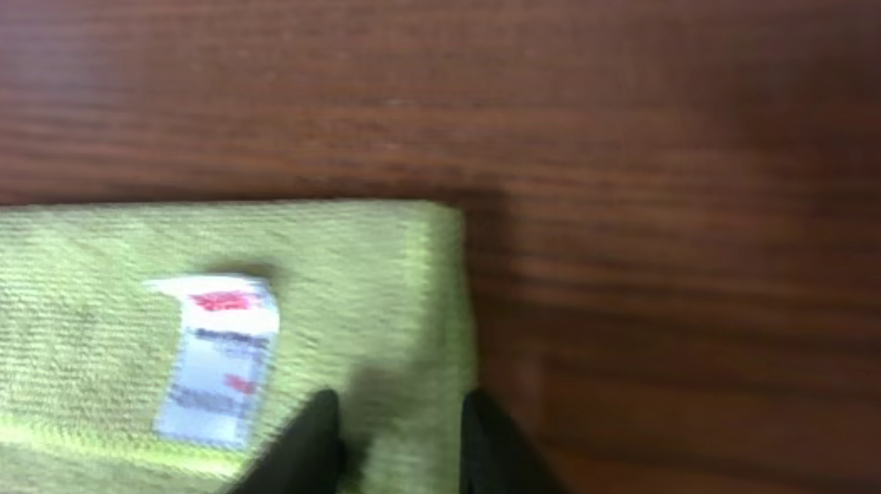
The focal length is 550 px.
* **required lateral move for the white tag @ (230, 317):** Left.
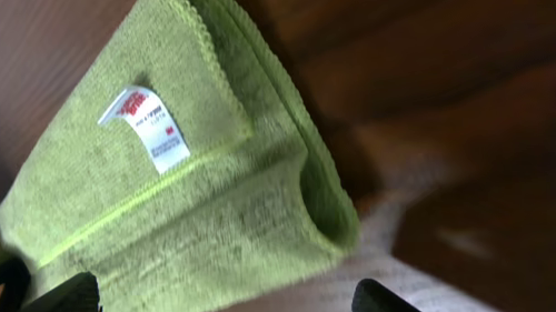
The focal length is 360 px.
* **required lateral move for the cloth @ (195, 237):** Left.
